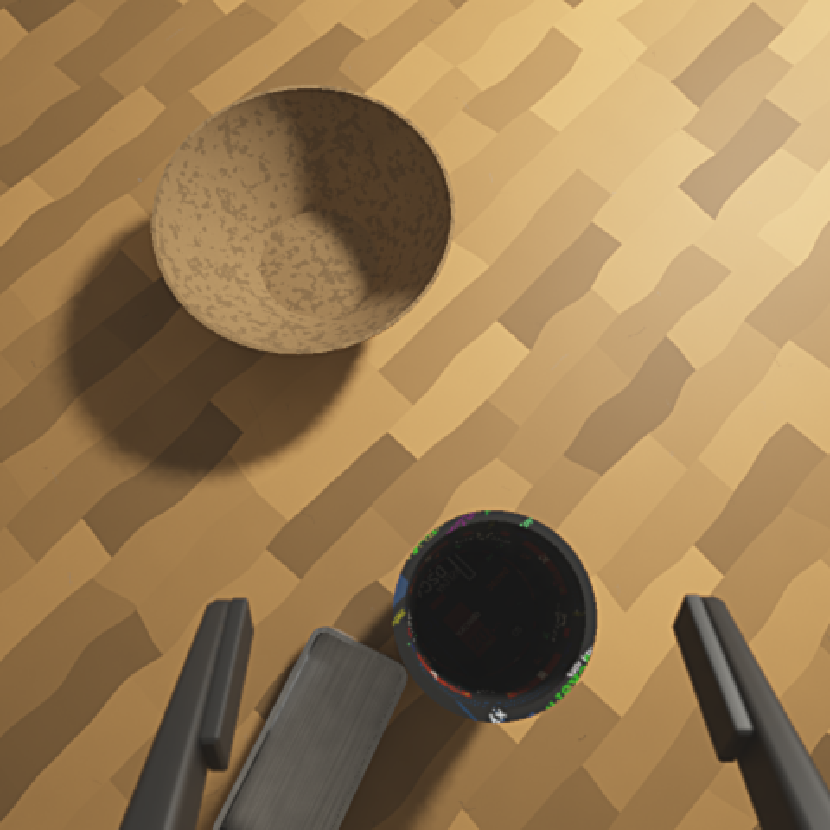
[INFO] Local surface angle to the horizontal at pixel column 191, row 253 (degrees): 55 deg
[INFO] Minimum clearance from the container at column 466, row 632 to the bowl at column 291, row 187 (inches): 2.9 inches
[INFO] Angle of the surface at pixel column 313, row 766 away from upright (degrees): 90 deg
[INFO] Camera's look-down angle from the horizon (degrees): 75 deg
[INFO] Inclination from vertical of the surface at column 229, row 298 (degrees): 40 deg
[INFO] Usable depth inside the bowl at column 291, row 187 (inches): 1.5 inches
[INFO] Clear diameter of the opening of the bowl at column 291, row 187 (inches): 4.2 inches
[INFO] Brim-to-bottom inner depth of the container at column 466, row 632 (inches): 3.0 inches
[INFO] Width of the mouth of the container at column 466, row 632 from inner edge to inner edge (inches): 1.9 inches
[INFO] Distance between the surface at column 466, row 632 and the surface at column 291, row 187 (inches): 7.5 inches
